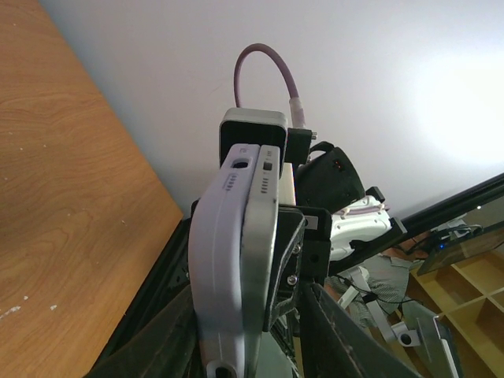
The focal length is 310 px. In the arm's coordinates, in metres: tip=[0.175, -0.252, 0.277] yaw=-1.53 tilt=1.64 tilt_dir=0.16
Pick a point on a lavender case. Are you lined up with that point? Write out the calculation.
Lavender case: pixel (216, 268)
Where the gripper would land if lowered straight down: left of the picture
Gap right in the picture ~ -0.022 m, ignoring height (the point only appears right of the landing spot because of the viewpoint)
Gap up in the picture ~ -0.012 m
Picture right, in the arm's axes = (cos(yaw), sin(yaw)) = (cos(-1.53), sin(-1.53)) = (0.041, -0.999)
Picture up, in the arm's axes = (-sin(yaw), cos(yaw)) = (0.999, 0.041)
Move = gap right * picture right + gap up * picture up = -0.022 * (0.041, -0.999) + (-0.012) * (0.999, 0.041) = (-0.013, 0.021) m
New position = tip + move = (0.175, -0.252) + (-0.013, 0.021) = (0.162, -0.231) m
Distance to move = sqrt((-0.013)**2 + 0.021**2) = 0.025 m
Lined up (within 0.02 m)? 0.025 >= 0.02, so no
